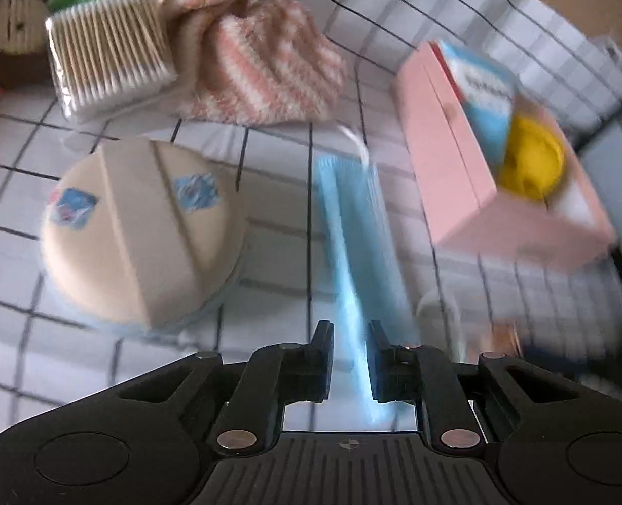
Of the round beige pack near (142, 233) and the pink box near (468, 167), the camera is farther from the pink box.
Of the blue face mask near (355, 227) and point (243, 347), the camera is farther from the blue face mask near (355, 227).
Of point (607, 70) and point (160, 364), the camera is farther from point (607, 70).
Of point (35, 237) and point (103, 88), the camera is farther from point (103, 88).
